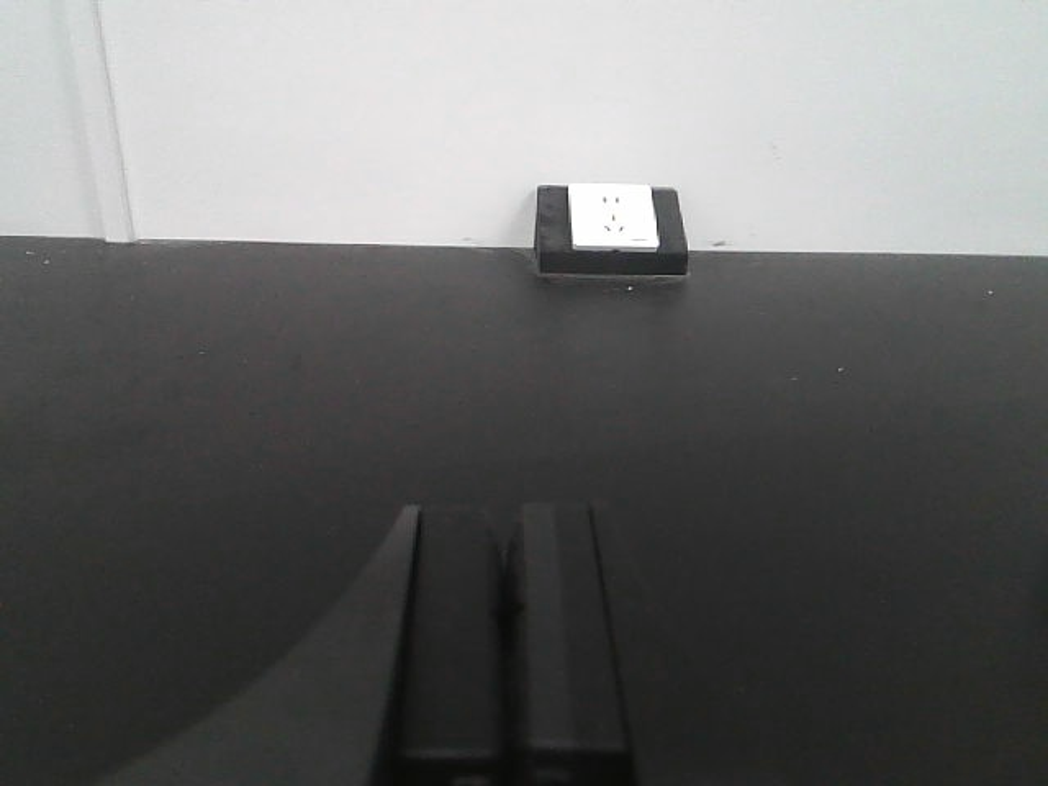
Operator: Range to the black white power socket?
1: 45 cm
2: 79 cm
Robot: 2
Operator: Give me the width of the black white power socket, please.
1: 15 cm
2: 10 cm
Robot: 1
